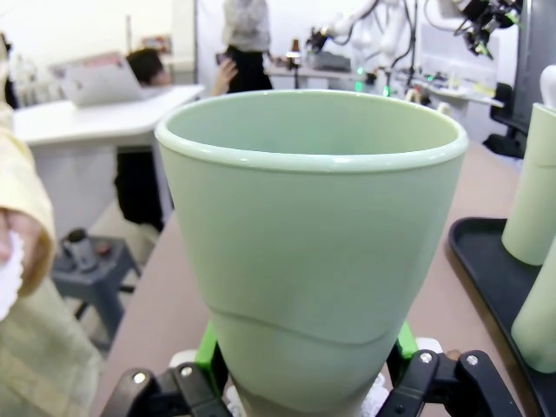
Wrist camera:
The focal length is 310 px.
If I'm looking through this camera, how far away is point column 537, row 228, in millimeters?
248 mm
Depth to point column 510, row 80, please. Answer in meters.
2.467 m
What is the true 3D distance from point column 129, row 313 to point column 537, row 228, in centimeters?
38.6 cm
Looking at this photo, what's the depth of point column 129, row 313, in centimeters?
21.8 cm
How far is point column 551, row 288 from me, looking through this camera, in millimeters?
153 mm
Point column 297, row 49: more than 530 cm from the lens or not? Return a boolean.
false
